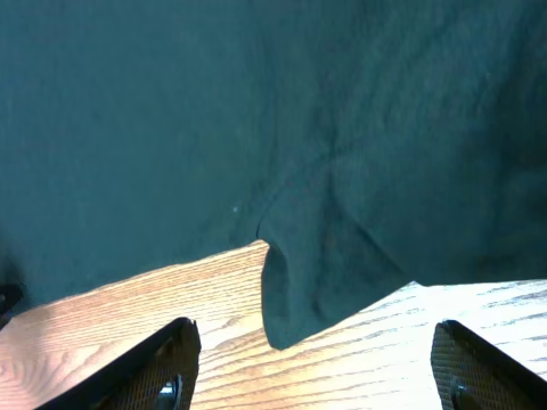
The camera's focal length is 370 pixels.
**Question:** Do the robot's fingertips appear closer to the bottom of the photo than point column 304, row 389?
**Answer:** no

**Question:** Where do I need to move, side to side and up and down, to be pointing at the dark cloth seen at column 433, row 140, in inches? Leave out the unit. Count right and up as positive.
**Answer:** [2.0, 1.2]

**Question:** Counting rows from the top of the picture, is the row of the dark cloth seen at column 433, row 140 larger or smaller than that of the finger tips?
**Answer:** smaller

